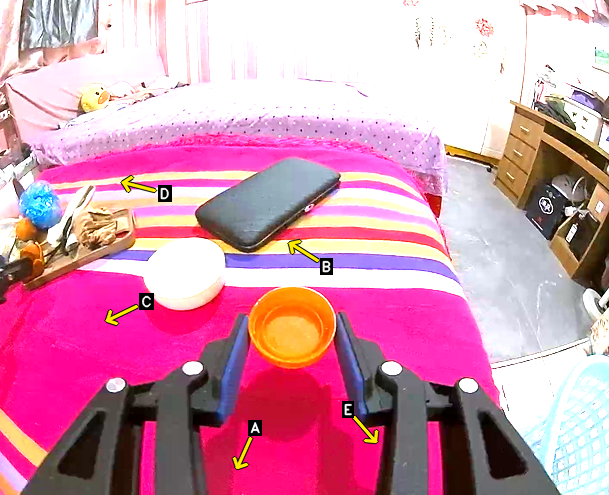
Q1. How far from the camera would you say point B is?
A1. ~22.3 centimeters

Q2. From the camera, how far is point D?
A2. ~30.2 centimeters

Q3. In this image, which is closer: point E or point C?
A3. Point E

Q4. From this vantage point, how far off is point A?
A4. ~9.3 centimeters

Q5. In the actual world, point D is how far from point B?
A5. ~26.9 centimeters

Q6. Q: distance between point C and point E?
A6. ~19.1 centimeters

